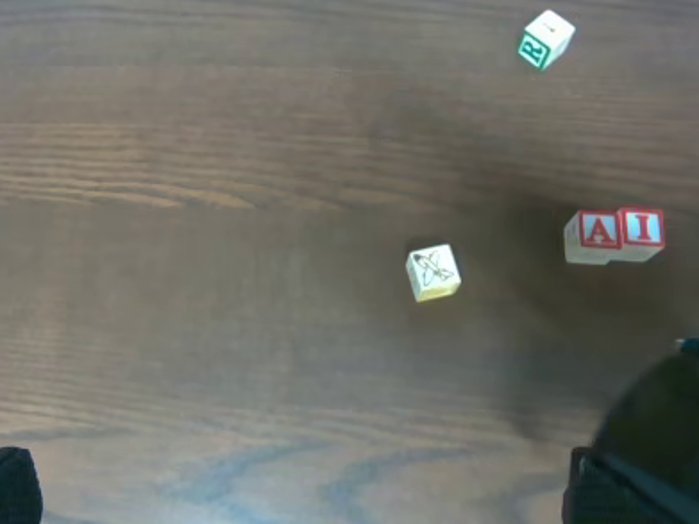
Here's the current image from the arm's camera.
Input: The gripper needs to line up with the cube at (431, 270); what side-to-side move does that take? In centimetres, please.
Output: Right 9.5 centimetres.
Input: how far is the cube at (431, 270) in front of gripper along the direction its pointing
In centimetres, please.
Output: 30.5 centimetres.
